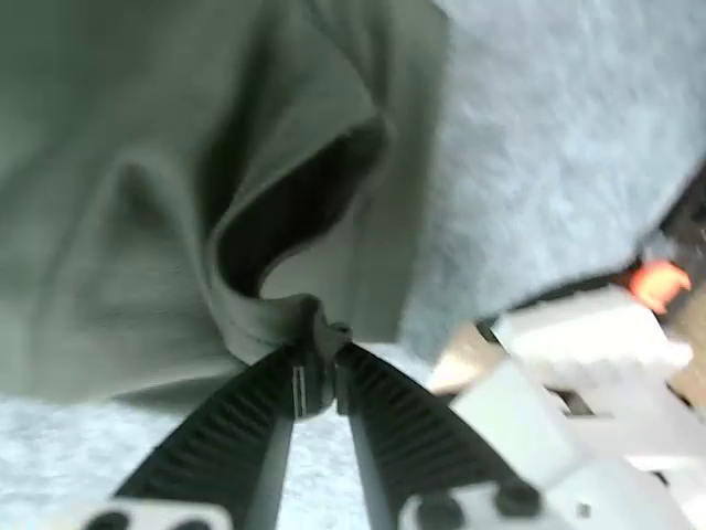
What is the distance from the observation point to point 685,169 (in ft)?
0.590

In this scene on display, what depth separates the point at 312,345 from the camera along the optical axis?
0.127 m

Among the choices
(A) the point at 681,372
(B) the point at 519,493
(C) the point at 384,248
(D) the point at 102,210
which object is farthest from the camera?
(A) the point at 681,372

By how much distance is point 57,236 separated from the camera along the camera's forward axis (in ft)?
0.466

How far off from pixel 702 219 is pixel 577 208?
0.169 feet

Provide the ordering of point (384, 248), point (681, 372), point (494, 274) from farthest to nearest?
point (681, 372), point (494, 274), point (384, 248)

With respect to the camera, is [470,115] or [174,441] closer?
[174,441]

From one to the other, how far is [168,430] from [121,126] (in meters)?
0.122

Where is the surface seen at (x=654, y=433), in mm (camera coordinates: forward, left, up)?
(185, -113, -62)

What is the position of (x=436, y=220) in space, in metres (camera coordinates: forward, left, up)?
(0.172, -0.030, 0.016)

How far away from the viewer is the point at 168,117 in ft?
0.426

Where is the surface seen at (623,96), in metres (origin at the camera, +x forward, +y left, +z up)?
(0.161, -0.088, 0.055)

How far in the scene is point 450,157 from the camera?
0.161 meters

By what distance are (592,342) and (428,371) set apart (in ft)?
0.212

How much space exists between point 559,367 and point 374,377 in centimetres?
11.4

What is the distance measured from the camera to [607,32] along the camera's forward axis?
0.490 ft

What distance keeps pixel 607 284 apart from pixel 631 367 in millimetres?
36

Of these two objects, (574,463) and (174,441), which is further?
(574,463)

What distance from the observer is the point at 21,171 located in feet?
0.435

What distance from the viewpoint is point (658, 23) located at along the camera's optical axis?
5.92 inches

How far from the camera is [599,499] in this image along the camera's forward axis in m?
0.129

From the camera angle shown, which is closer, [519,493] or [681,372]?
[519,493]
